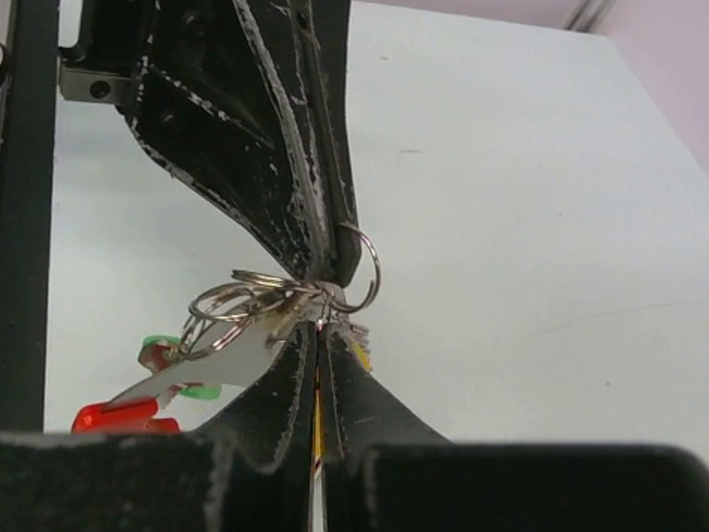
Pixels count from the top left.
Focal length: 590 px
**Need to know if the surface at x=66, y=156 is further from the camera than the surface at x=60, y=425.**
Yes.

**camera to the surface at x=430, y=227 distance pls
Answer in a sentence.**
It's roughly 510 millimeters from the lens.

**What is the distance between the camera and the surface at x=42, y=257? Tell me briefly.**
Somewhere near 386 millimeters.

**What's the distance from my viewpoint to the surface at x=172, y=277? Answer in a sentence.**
It's about 407 millimeters away.

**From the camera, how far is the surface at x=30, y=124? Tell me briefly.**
About 447 millimeters.

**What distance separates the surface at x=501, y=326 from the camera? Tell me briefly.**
Approximately 472 millimeters.

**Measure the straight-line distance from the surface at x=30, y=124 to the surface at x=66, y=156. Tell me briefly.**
Estimated: 44 millimeters.

